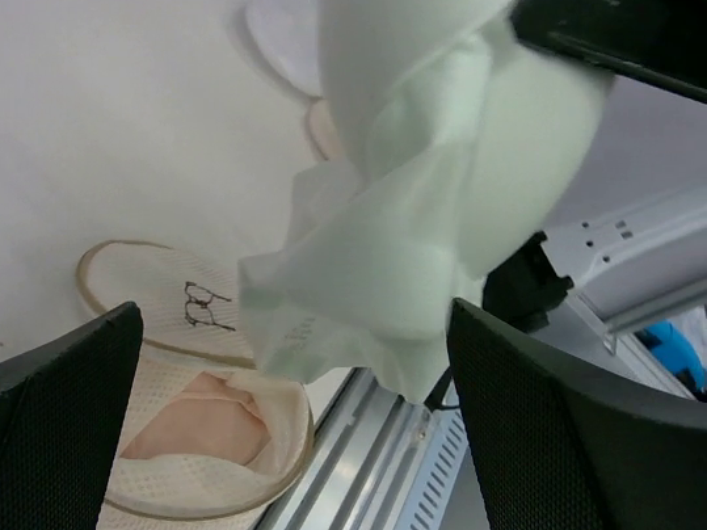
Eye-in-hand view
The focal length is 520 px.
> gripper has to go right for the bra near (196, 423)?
Nope
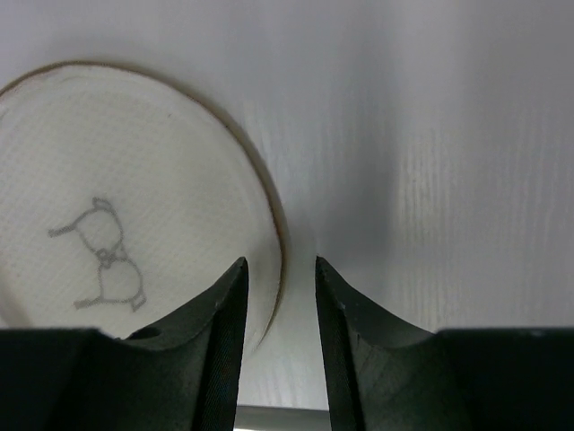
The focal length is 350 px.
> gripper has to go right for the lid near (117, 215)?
Nope
